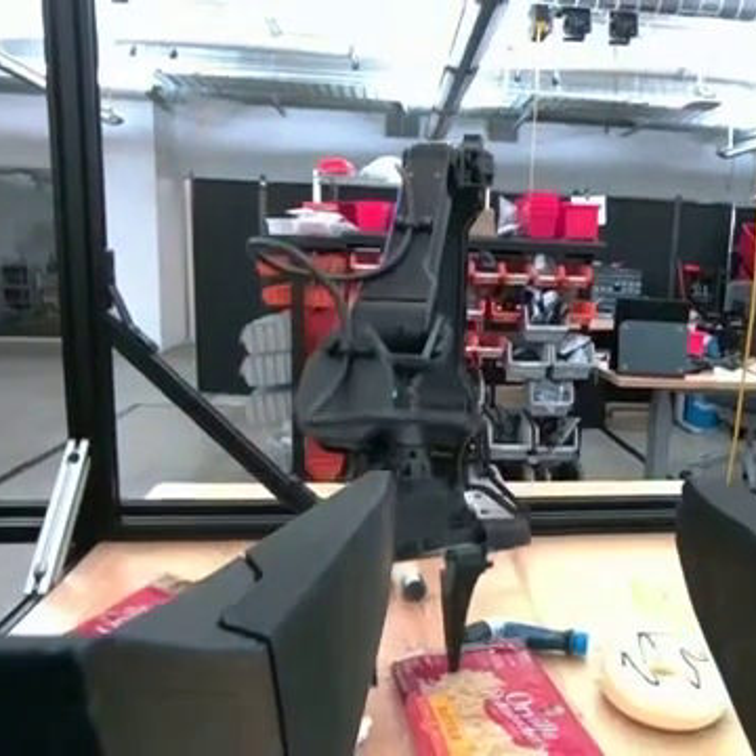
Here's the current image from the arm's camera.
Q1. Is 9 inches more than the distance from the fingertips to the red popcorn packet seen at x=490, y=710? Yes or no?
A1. no

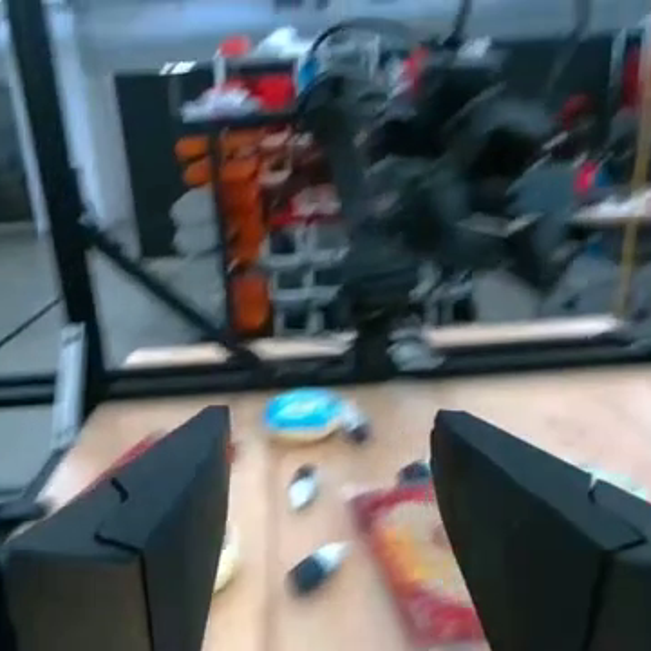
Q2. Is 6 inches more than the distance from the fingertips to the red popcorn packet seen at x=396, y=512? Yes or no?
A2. no

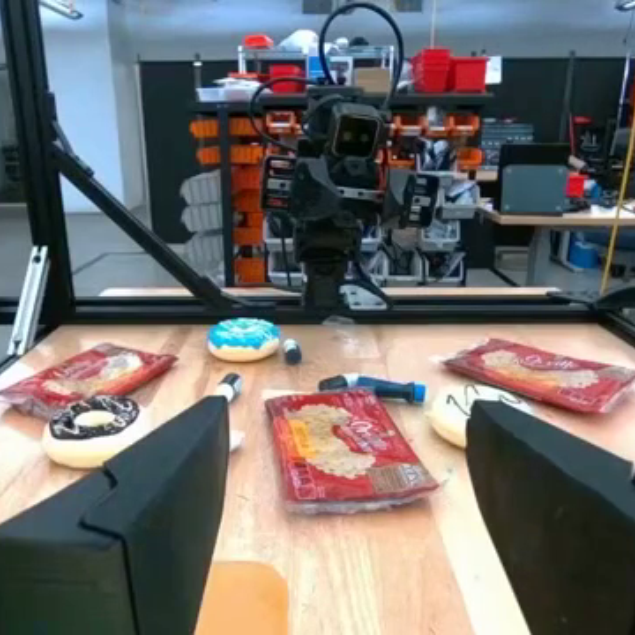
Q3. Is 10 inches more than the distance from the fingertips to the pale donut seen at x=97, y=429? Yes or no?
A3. no

